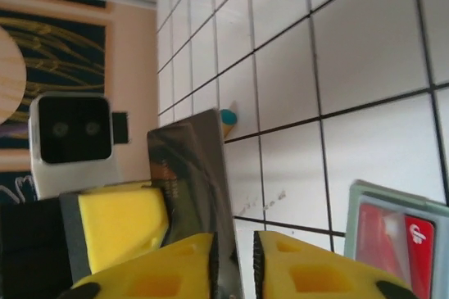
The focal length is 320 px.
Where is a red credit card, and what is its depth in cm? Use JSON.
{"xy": [419, 228], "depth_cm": 20.1}
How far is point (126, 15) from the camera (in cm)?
82.3
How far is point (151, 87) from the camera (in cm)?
80.4
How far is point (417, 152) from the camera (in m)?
0.21
